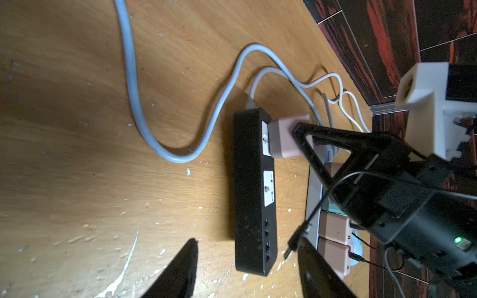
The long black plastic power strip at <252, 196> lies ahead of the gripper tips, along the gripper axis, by 3 inches.
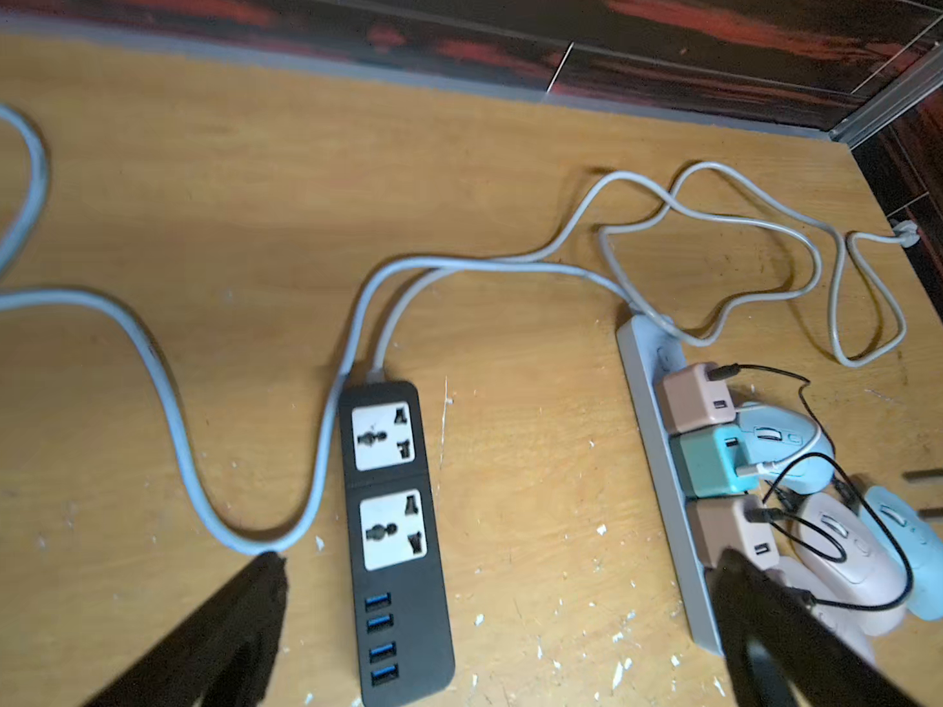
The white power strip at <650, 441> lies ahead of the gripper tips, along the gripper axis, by 8 inches.
